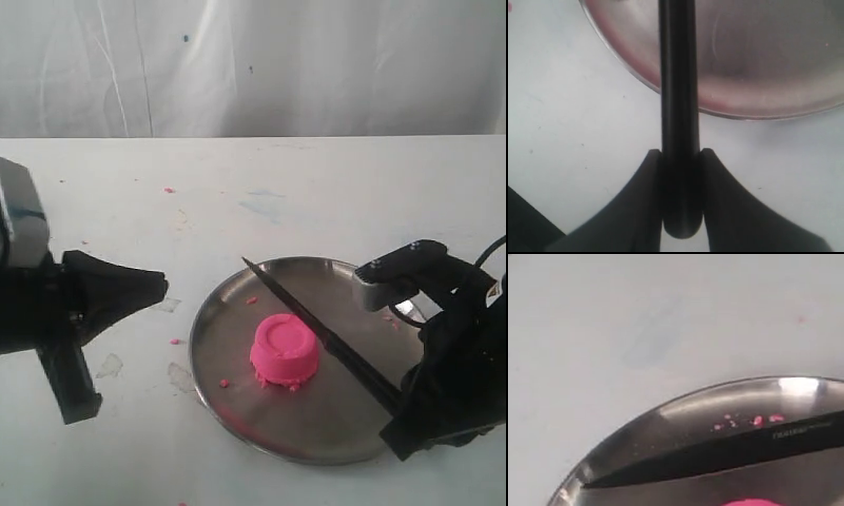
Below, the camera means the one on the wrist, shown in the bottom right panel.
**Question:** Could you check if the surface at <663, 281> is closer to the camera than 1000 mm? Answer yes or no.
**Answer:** yes

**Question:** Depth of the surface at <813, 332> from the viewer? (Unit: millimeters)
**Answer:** 499 mm

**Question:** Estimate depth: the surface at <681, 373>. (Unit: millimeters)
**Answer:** 495 mm

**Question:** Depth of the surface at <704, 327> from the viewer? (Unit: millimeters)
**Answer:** 543 mm

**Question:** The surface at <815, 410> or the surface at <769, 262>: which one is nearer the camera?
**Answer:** the surface at <815, 410>

